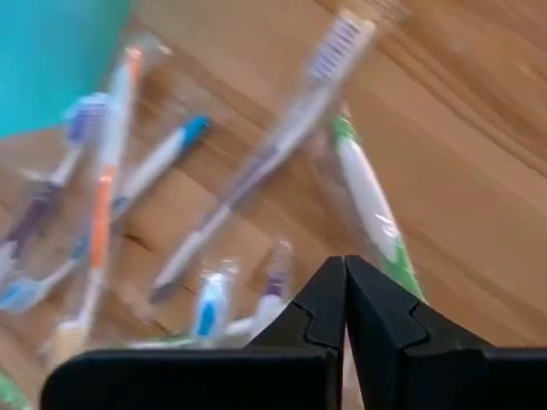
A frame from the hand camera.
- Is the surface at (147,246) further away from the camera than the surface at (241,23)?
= yes
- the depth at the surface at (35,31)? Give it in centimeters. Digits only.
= 21.0
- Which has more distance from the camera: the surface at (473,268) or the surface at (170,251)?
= surface at (170,251)
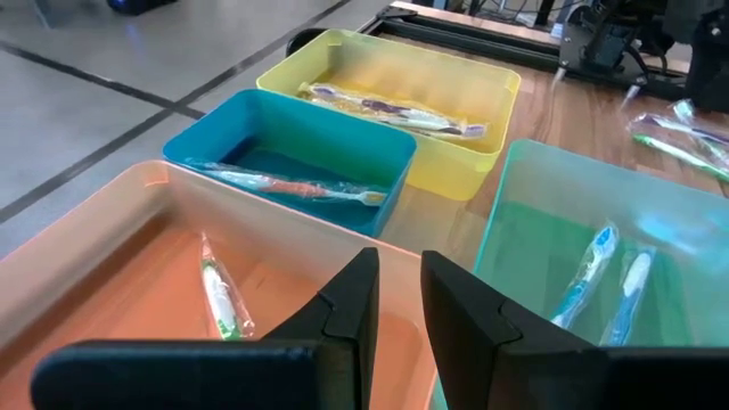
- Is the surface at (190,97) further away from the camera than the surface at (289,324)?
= yes
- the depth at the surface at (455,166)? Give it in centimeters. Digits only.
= 34.9
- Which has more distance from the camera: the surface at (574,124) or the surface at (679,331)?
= surface at (574,124)
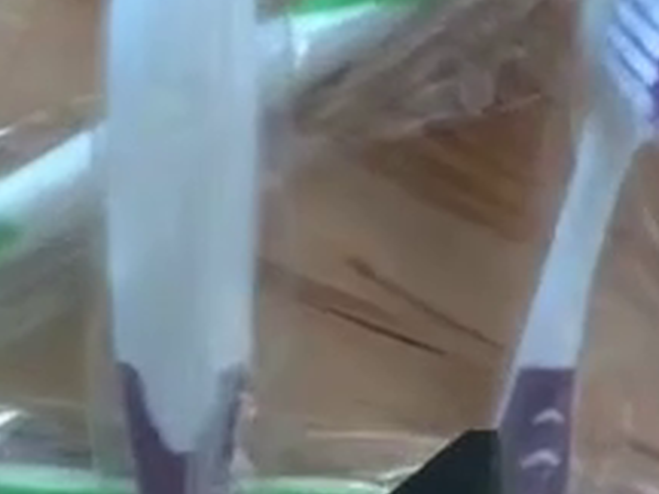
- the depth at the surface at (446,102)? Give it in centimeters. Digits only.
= 11.5
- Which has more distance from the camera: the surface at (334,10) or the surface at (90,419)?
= surface at (90,419)
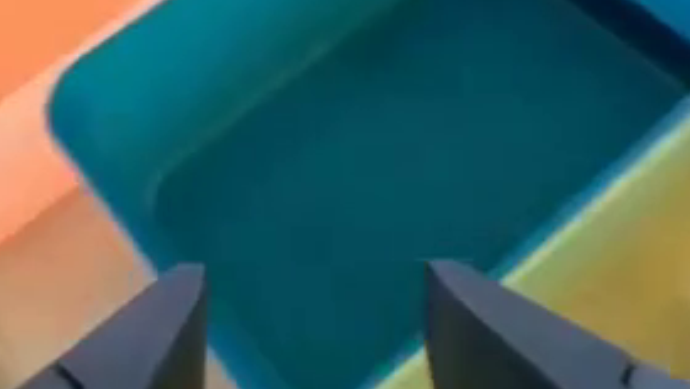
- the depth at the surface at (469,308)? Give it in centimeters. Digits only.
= 9.1
